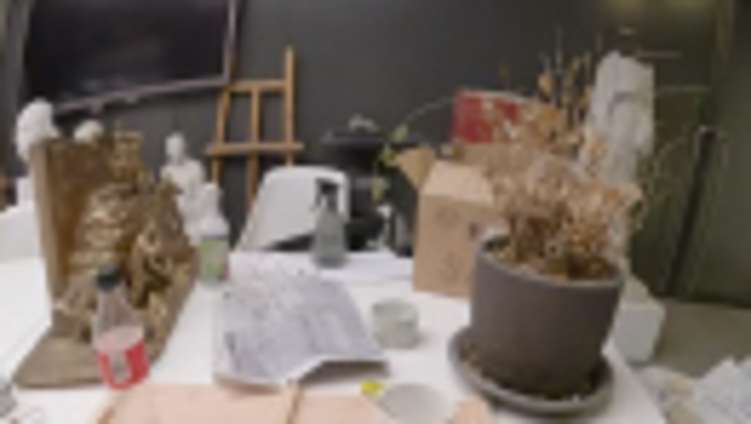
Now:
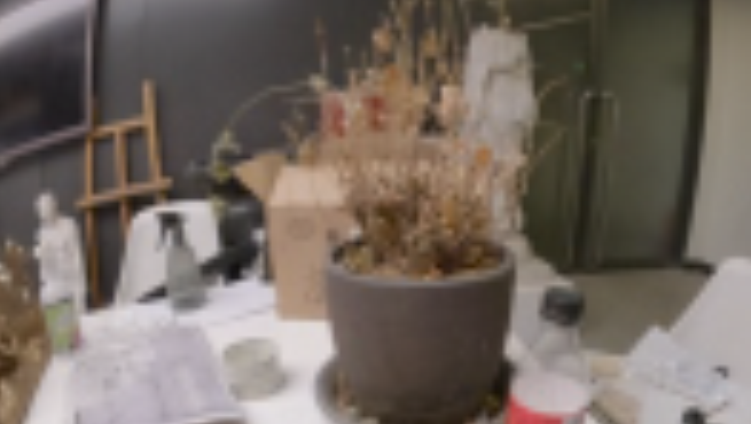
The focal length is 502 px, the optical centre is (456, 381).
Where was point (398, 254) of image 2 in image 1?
[536, 256]
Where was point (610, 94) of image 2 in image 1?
[723, 133]
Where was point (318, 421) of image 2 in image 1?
[448, 374]
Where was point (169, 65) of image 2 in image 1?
[311, 36]
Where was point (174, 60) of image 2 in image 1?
[318, 32]
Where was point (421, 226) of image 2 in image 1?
[559, 238]
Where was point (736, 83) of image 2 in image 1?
out of view
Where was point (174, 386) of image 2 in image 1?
[323, 327]
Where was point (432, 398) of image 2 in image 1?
[544, 372]
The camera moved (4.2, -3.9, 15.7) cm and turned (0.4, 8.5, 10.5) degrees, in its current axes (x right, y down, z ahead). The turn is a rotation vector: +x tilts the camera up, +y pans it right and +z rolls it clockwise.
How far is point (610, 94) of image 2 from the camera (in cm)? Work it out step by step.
Same point in image 1: (723, 133)
Lens distortion: too large to triangulate
Estimated depth ≈ 281.8 cm
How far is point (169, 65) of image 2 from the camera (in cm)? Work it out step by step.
Same point in image 1: (311, 36)
Lens distortion: too large to triangulate
Estimated depth ≈ 170.7 cm
